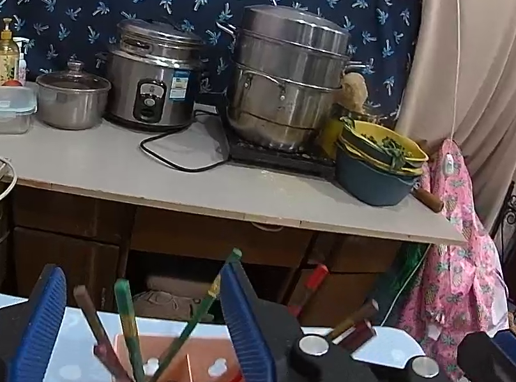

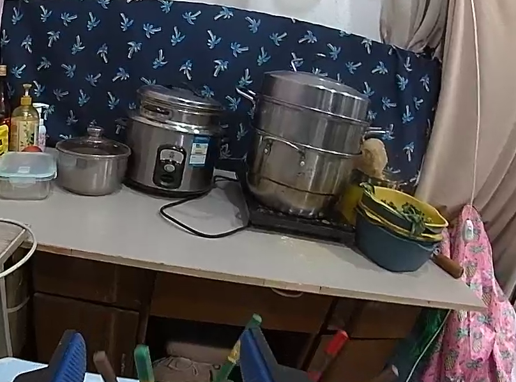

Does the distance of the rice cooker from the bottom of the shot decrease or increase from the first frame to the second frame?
Decrease.

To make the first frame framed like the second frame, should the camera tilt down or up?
Up.

